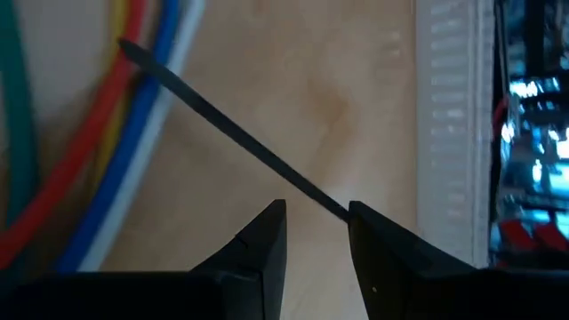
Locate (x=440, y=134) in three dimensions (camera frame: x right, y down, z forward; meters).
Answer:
(0.134, -0.024, 0.250)

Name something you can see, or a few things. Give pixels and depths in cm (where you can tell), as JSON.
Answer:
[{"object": "cables", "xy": [133, 124]}, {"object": "ziptie", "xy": [230, 124], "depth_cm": 11.3}]

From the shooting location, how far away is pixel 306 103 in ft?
0.498

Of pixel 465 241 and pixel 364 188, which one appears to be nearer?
pixel 364 188

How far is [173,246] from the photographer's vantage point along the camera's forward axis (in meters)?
0.101

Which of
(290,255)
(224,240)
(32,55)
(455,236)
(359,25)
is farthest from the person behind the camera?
(455,236)

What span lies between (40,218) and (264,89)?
9.1 centimetres

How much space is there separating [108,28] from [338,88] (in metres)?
0.123

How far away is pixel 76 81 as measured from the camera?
7.8 centimetres

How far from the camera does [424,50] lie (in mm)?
247

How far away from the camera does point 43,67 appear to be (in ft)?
0.239

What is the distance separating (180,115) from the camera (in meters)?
0.101

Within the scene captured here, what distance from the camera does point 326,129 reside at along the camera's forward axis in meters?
0.167

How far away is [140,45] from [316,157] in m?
0.100

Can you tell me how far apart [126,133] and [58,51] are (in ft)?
0.087

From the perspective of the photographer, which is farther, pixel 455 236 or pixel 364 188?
pixel 455 236

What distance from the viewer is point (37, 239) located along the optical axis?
0.242 feet

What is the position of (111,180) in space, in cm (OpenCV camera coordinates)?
(-5.2, 0.5, 8.5)
